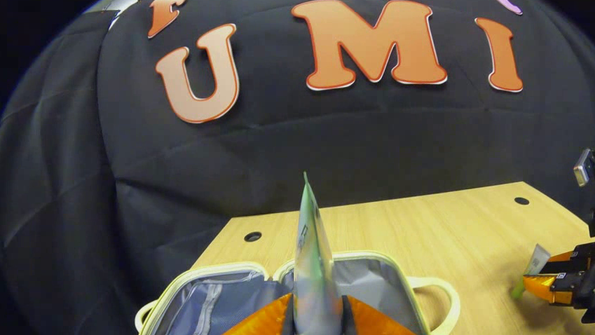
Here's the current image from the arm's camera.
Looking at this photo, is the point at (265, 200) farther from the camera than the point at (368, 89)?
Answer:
Yes
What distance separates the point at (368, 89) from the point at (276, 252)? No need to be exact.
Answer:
55 centimetres
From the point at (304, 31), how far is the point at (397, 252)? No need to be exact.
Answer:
66 centimetres
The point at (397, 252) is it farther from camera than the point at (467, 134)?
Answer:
No
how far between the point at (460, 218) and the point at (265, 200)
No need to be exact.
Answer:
61 centimetres
